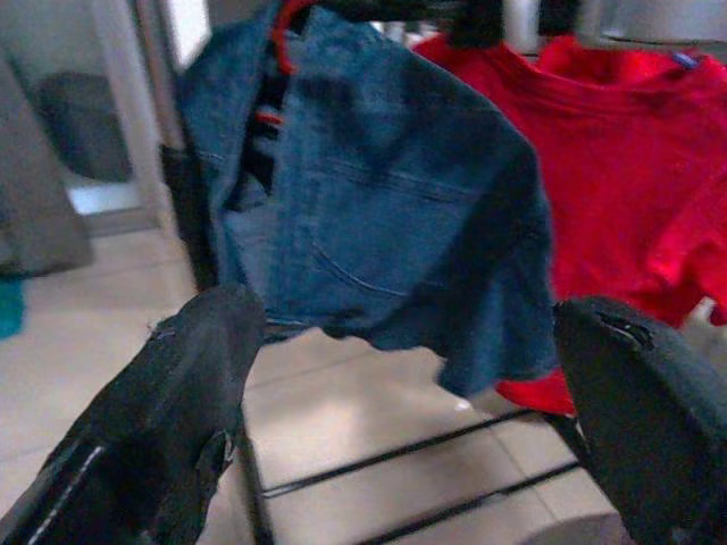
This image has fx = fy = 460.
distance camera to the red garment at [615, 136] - 0.467m.
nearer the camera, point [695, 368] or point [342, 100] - Point [695, 368].
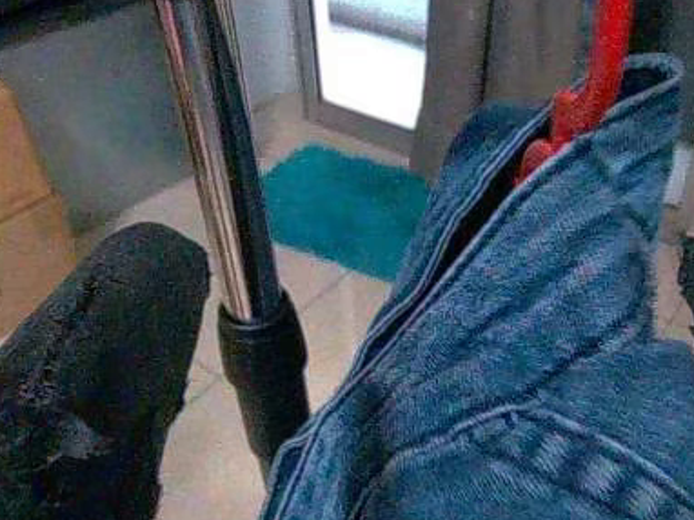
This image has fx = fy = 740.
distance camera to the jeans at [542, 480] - 0.135m.
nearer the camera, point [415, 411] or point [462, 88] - Point [415, 411].
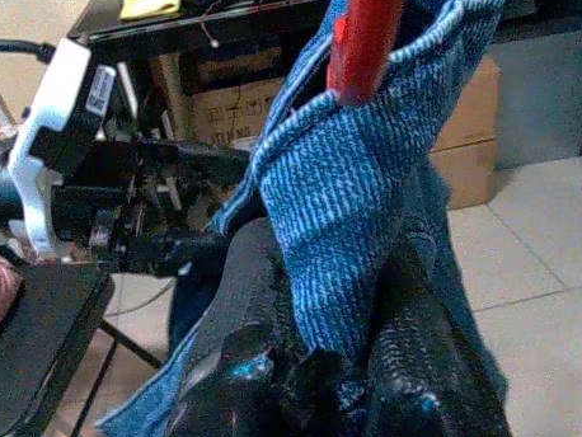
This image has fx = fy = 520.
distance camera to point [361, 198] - 0.061m.
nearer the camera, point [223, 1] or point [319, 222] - Point [319, 222].
